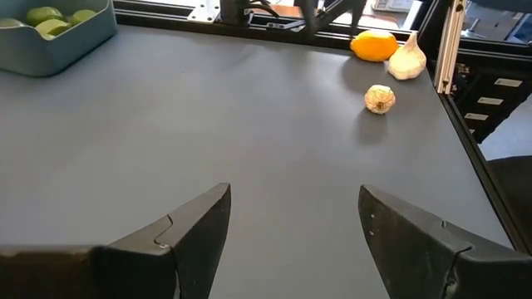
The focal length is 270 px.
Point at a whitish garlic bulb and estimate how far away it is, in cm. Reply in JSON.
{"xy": [379, 98], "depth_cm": 36.3}
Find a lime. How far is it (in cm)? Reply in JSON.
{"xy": [41, 13], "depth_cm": 43.3}
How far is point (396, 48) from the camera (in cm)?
45.4
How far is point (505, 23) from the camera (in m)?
2.15
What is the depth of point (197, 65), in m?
0.43
